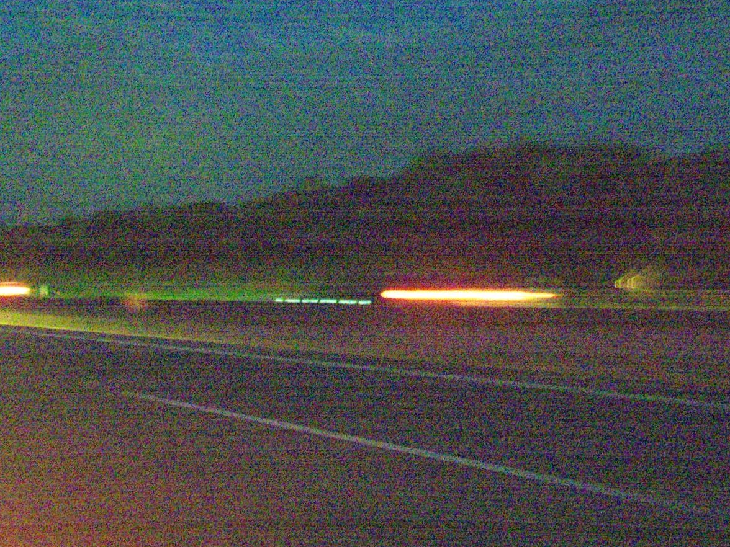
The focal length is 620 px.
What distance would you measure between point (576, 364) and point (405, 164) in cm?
3593

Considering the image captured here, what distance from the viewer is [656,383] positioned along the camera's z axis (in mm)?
8467

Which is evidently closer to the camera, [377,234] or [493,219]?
[493,219]

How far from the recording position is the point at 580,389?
26.4ft

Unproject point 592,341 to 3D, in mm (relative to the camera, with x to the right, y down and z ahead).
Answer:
(3276, 961, 9259)

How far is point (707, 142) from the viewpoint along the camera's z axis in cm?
3935

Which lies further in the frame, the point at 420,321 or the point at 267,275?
the point at 267,275

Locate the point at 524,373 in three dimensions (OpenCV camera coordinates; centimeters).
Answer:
(236, 145, 948)

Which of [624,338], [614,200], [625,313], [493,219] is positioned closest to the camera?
[624,338]

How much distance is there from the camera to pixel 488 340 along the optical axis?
33.6 ft

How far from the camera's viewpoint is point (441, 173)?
44.2 meters

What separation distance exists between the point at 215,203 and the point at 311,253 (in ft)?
61.8

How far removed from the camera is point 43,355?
12283 millimetres

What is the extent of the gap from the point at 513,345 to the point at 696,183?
87.0 feet

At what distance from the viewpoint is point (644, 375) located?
342 inches

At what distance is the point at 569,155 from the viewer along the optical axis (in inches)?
1596

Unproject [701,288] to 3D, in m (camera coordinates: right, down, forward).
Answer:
(14.41, 0.65, 27.83)

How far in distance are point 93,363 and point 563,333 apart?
816 centimetres

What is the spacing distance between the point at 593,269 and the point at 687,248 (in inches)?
165

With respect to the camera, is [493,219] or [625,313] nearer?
[625,313]

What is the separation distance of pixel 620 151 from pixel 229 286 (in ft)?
91.4

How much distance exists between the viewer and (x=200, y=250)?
53.1m

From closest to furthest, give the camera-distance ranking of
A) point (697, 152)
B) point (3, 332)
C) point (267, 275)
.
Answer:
point (3, 332) → point (697, 152) → point (267, 275)
